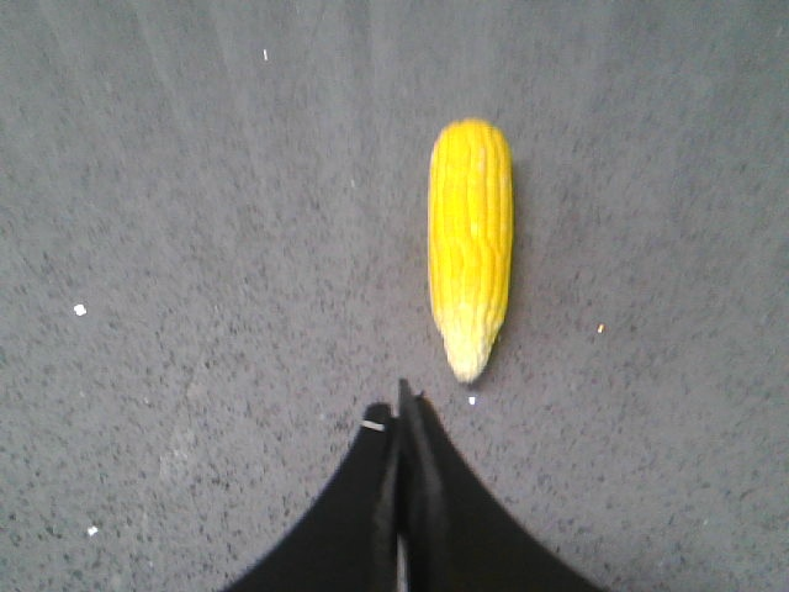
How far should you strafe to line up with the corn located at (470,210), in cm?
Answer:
right: 3.9 centimeters
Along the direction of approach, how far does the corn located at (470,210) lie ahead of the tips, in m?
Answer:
0.232 meters
